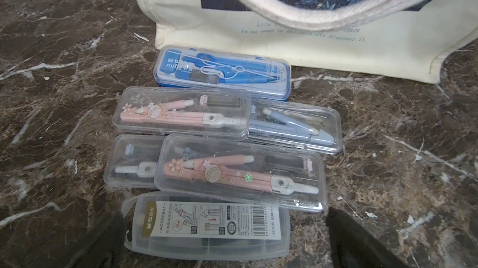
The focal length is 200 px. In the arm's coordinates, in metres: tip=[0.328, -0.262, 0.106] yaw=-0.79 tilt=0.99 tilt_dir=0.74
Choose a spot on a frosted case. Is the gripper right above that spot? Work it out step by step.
Frosted case: at (208, 227)
Spot straight below the gripper: (221, 225)
Gap right in the picture ≈ -0.010 m
Gap up in the picture ≈ -0.001 m
Picture right, in the arm's axes = (cos(yaw), sin(yaw)) = (cos(-0.79), sin(-0.79)) = (0.704, -0.710)
Picture up, in the arm's axes = (-sin(yaw), cos(yaw)) = (0.710, 0.704)
Move = gap right * picture right + gap up * picture up = -0.010 * (0.704, -0.710) + (-0.001) * (0.710, 0.704) = (-0.008, 0.006) m
New position = tip + move = (0.328, -0.262) + (-0.008, 0.006) = (0.320, -0.256) m
Distance to move = sqrt((-0.008)^2 + 0.006^2) = 0.010 m
Lined up (within 0.02 m)? 0.010 < 0.02, so yes
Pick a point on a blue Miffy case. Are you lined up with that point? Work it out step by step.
Blue Miffy case: at (221, 71)
Spot straight below the gripper: (221, 225)
Gap right in the picture ≈ 0.000 m
Gap up in the picture ≈ 0.148 m
Picture right, in the arm's axes = (cos(yaw), sin(yaw)) = (cos(-0.79), sin(-0.79)) = (0.704, -0.710)
Picture up, in the arm's axes = (-sin(yaw), cos(yaw)) = (0.710, 0.704)
Move = gap right * picture right + gap up * picture up = 0.000 * (0.704, -0.710) + 0.148 * (0.710, 0.704) = (0.105, 0.104) m
New position = tip + move = (0.328, -0.262) + (0.105, 0.104) = (0.433, -0.158) m
Distance to move = sqrt(0.105^2 + 0.104^2) = 0.148 m
Lined up (within 0.02 m)? 0.148 >= 0.02, so no
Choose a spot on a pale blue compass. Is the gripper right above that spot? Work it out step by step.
Pale blue compass: at (295, 124)
Spot straight below the gripper: (221, 225)
Gap right in the picture ≈ 0.077 m
Gap up in the picture ≈ 0.087 m
Picture right, in the arm's axes = (cos(yaw), sin(yaw)) = (cos(-0.79), sin(-0.79)) = (0.704, -0.710)
Picture up, in the arm's axes = (-sin(yaw), cos(yaw)) = (0.710, 0.704)
Move = gap right * picture right + gap up * picture up = 0.077 * (0.704, -0.710) + 0.087 * (0.710, 0.704) = (0.116, 0.007) m
New position = tip + move = (0.328, -0.262) + (0.116, 0.007) = (0.444, -0.255) m
Distance to move = sqrt(0.116^2 + 0.007^2) = 0.116 m
Lined up (within 0.02 m)? 0.116 >= 0.02, so no
